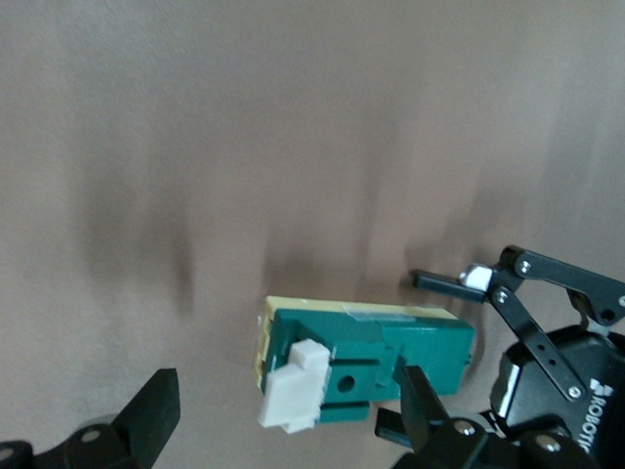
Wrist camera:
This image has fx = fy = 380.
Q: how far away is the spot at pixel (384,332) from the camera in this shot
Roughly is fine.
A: 19 centimetres.
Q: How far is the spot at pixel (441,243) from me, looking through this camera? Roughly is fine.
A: 23 centimetres.
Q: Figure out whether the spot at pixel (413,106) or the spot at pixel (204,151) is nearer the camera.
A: The spot at pixel (204,151).
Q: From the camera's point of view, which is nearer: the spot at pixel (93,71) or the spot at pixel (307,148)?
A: The spot at pixel (93,71).
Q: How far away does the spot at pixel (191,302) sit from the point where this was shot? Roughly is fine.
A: 18 centimetres.
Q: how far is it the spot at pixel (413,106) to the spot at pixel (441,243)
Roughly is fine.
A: 8 centimetres.
